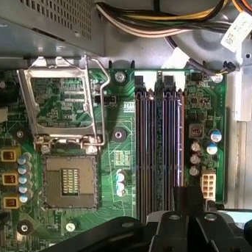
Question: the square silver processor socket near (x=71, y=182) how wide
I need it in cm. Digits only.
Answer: 4.0

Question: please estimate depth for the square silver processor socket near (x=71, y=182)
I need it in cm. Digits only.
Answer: 22.3

